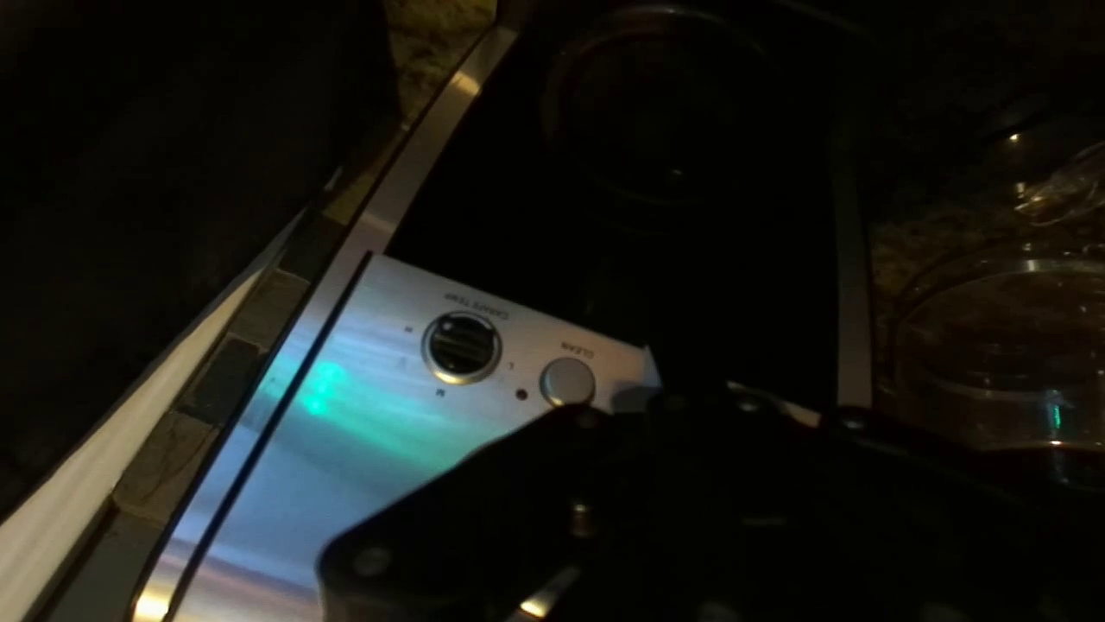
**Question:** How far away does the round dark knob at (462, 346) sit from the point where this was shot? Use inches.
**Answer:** 6.4 inches, roughly.

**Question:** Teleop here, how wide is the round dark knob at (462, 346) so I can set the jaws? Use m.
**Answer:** Approximately 0.020 meters.

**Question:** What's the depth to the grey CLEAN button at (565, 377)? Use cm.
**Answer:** About 16.4 centimeters from the camera.

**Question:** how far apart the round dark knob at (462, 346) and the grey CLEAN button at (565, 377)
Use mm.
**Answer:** It comes to 28 millimeters.

